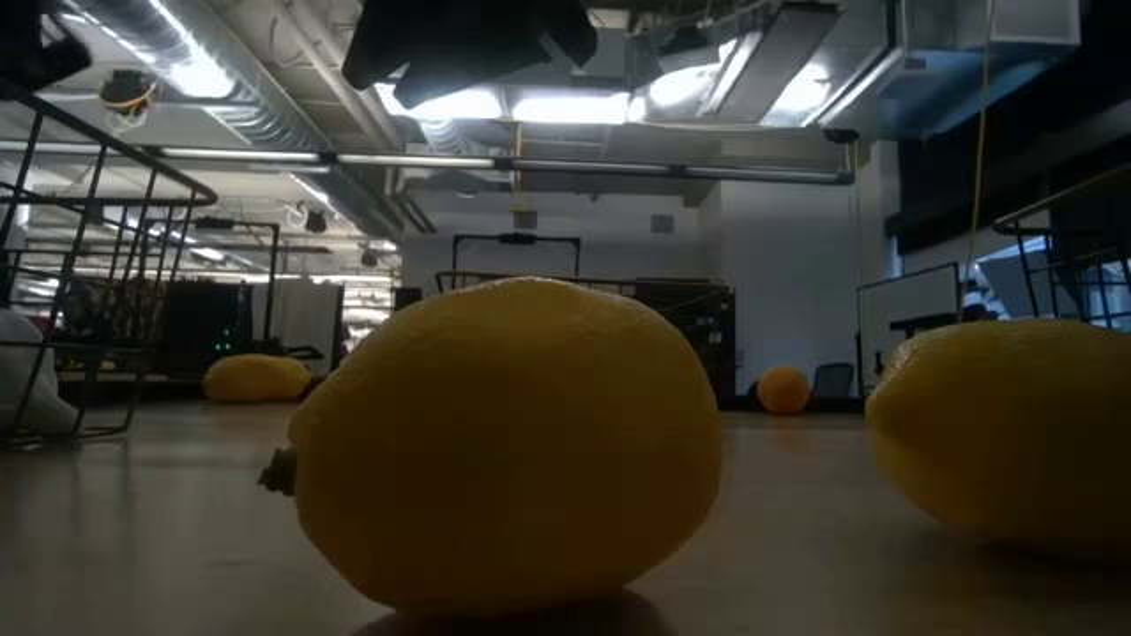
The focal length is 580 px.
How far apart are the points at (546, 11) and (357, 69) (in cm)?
11.5
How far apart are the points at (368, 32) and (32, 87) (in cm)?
23.6
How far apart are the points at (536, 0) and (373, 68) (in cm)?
9.2
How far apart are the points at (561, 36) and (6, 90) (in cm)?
31.2
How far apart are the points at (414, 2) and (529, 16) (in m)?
0.070
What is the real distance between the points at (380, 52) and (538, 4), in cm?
9.1
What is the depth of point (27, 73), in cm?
32.3
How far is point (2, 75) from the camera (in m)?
0.326
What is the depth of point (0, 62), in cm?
32.3
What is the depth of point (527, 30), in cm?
27.6
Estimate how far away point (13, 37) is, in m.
0.316
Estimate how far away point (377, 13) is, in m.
0.234
